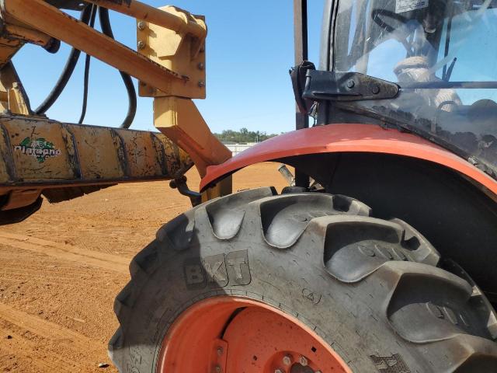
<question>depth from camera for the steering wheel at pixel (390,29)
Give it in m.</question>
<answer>3.30</answer>
